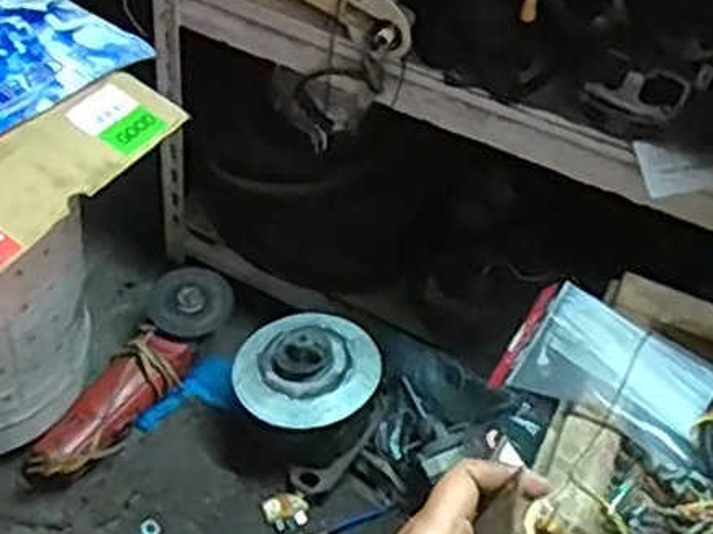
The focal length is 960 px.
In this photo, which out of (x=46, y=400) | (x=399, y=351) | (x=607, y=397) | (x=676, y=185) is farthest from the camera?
(x=399, y=351)

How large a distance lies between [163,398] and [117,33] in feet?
1.426

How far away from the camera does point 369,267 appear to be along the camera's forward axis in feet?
3.893

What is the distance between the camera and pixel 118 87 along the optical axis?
74.0 centimetres

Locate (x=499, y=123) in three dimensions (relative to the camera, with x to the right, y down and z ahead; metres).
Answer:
(0.128, -0.130, 0.875)

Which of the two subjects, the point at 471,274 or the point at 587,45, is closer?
the point at 587,45

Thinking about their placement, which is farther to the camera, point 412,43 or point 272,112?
point 272,112

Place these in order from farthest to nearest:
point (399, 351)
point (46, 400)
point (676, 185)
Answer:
point (399, 351), point (46, 400), point (676, 185)

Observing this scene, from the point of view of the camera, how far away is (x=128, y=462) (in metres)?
1.030

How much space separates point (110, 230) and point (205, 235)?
0.412 ft

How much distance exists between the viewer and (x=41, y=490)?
3.298 ft

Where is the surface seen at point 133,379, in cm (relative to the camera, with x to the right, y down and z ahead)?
(-24.6, 12.4, 104.4)

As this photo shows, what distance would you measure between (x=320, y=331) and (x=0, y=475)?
14.77 inches

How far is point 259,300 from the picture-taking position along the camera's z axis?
109.8 cm

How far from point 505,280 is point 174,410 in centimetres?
39.2

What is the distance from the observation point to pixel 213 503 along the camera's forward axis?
998 millimetres

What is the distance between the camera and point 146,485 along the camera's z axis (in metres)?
0.993

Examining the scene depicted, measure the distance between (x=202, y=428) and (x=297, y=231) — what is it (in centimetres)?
26.4

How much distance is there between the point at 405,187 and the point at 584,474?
1.725 feet

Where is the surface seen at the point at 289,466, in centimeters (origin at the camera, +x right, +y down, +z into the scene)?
(-7.1, 21.0, 101.4)

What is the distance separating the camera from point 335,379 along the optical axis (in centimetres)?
97.6

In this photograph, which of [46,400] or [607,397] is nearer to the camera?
[607,397]

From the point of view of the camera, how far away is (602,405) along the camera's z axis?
0.708m
